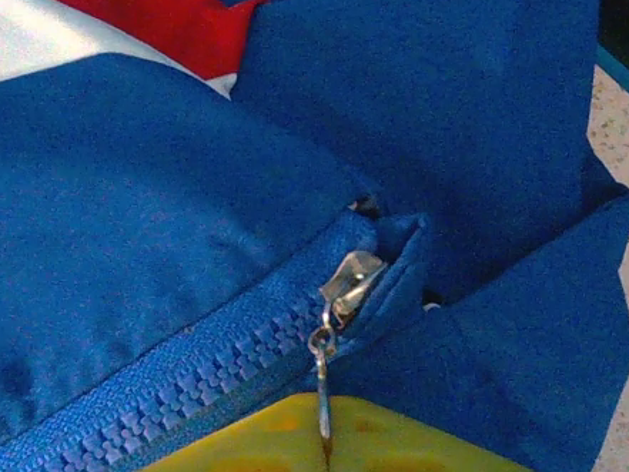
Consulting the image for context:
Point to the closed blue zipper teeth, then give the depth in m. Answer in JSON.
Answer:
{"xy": [121, 419], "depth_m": 0.141}

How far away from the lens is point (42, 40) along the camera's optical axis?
0.186 m

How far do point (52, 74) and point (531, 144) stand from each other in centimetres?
17.8

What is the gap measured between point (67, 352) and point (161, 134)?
71mm

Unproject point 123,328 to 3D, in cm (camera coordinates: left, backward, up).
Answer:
(5.3, -15.7, -2.6)

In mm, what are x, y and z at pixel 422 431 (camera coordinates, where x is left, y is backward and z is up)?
(-15, -77, -27)

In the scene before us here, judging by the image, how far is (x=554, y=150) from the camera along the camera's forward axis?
8.64 inches

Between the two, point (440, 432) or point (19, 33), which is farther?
point (19, 33)

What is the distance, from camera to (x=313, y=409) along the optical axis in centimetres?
8.4

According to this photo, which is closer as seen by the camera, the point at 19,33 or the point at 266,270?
the point at 266,270

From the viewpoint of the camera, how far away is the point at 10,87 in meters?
0.182

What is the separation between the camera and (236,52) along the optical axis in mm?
215

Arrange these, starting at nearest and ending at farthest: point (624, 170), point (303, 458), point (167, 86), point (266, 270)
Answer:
point (303, 458), point (266, 270), point (167, 86), point (624, 170)

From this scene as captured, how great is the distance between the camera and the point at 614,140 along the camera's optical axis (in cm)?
22.3

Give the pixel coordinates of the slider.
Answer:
(351,283)

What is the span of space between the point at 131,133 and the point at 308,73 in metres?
0.076

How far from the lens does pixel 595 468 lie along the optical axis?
0.607 feet

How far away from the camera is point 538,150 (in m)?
0.220

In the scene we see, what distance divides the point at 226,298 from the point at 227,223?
23mm
